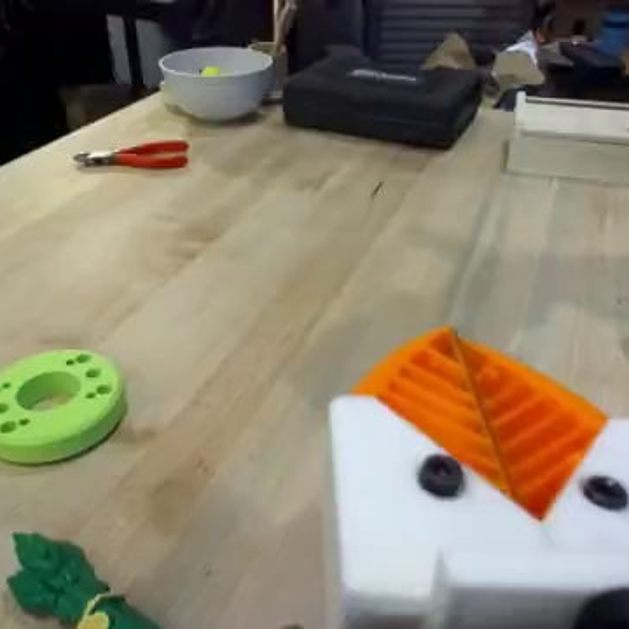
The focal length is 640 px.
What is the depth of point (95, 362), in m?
0.419
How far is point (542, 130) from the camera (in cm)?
69.6
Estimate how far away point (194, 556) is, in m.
0.326
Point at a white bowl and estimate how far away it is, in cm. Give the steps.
Pixel: (217, 79)
Opposite edges: (161, 83), (271, 83)
Apparent size = 271 - 161 = 110 px
Actual size ≈ 14.6 cm
Distance from the camera = focal length · actual size / apparent size = 640 · 14.6 / 110 = 84.9 cm
